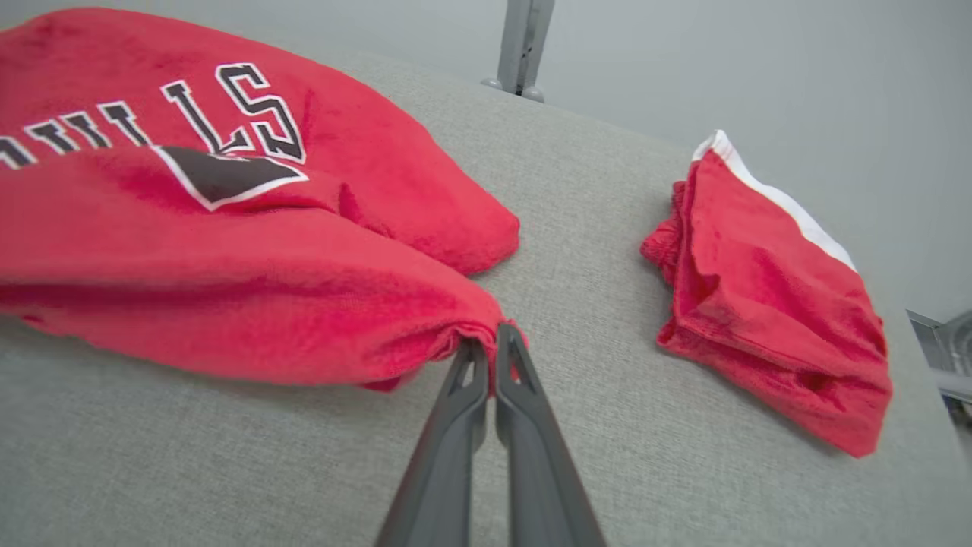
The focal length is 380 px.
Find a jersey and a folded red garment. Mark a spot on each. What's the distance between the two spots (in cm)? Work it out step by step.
Jersey: pixel (228, 251), depth ~ 12.8 cm
Folded red garment: pixel (767, 297), depth ~ 20.2 cm
Gap in the image plane ~ 24.5 cm
Depth gap = 20.2 - 12.8 = 7.4 cm
Straight-line distance = sqrt(gap in the image plane**2 + depth gap**2) = sqrt(24.5**2 + 7.4**2) = 25.6 cm
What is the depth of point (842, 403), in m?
0.184
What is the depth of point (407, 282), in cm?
12.4
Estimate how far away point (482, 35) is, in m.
0.578
